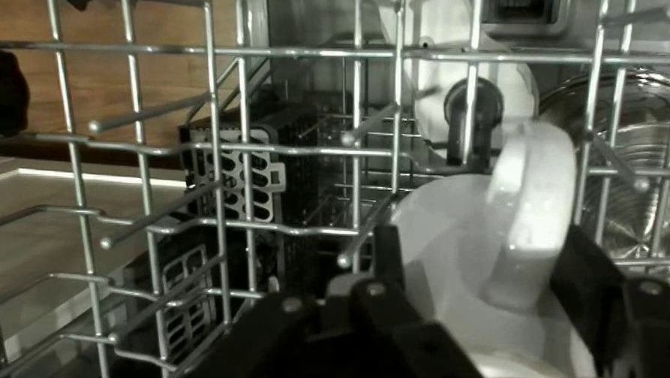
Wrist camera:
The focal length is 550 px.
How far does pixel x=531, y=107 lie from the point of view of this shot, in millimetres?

roughly 261mm

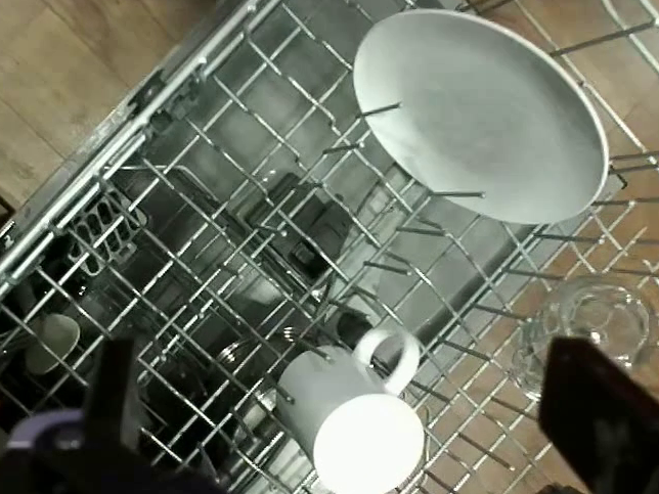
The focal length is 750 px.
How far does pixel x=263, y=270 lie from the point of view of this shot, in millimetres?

roughly 653mm

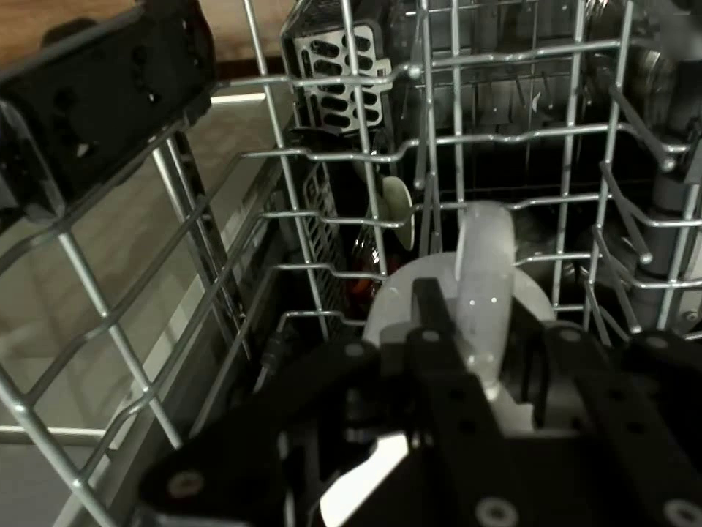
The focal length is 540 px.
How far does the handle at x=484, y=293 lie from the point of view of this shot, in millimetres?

roughly 142mm

